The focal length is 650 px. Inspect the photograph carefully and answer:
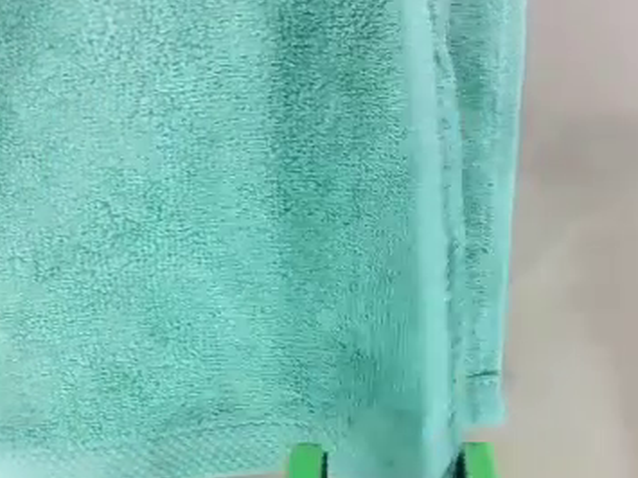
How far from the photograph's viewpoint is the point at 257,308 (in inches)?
7.14

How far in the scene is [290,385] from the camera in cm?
18.1

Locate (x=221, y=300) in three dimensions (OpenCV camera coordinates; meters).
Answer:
(-0.027, 0.017, 0.180)

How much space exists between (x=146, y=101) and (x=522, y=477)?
174mm

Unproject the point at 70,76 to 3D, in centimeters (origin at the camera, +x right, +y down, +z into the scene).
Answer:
(-6.4, -4.3, 15.8)

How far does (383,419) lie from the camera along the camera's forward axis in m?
0.172

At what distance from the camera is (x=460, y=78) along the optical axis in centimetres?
16.7

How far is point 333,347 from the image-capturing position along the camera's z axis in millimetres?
180

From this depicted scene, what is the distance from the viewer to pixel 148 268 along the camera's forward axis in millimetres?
175

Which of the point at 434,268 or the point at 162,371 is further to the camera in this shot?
the point at 162,371

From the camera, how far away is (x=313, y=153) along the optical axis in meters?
0.167

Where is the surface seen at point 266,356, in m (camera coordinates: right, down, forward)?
(-0.015, 0.033, 0.182)

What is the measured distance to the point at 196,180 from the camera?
0.170 metres

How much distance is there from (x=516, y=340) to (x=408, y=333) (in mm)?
50

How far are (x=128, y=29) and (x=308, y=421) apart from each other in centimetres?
11.7

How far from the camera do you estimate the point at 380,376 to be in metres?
0.173

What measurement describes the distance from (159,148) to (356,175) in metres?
0.052

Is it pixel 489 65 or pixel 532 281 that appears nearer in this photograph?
pixel 489 65

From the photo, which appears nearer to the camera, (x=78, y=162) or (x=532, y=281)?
(x=78, y=162)

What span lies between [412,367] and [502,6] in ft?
0.323

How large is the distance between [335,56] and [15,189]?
92 millimetres
